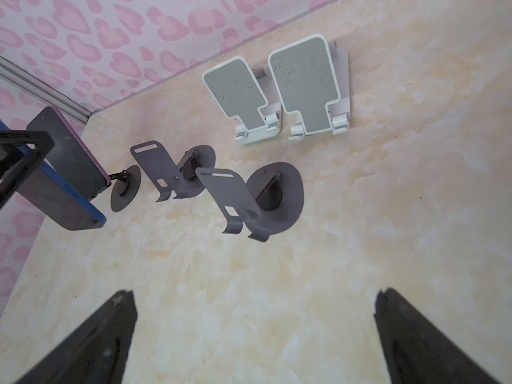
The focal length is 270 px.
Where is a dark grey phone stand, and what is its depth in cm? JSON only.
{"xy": [267, 197], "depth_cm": 31.3}
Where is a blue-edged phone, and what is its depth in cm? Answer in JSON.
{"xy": [45, 187], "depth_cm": 26.0}
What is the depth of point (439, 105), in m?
0.257
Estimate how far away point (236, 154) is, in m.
0.380
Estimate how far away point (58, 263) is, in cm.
51.9
